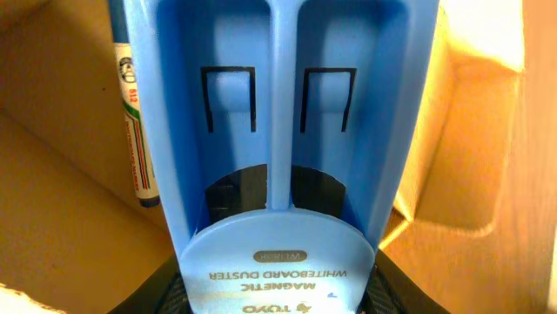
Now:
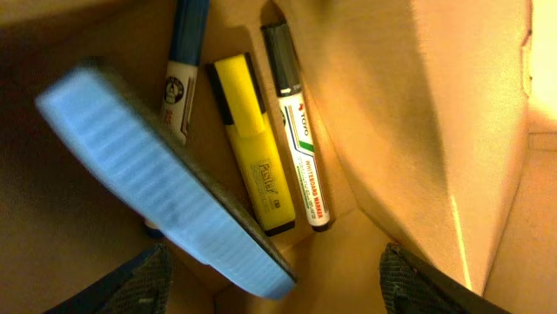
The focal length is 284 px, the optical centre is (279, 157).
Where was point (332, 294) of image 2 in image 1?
hidden
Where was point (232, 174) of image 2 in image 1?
hidden
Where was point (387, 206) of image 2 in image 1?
hidden
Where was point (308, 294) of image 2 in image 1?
hidden
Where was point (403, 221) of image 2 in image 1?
hidden
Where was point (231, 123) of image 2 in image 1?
hidden
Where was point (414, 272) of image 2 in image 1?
on the gripper
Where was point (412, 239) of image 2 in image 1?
hidden
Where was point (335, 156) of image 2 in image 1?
hidden
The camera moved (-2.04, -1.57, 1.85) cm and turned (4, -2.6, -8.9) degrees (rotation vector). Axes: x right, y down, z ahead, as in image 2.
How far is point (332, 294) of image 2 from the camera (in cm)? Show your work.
Same point in image 1: hidden, so can't triangulate
Estimated depth ≈ 17.2 cm
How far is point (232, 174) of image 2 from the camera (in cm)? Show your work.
Same point in image 1: hidden, so can't triangulate
Estimated depth ≈ 17.9 cm
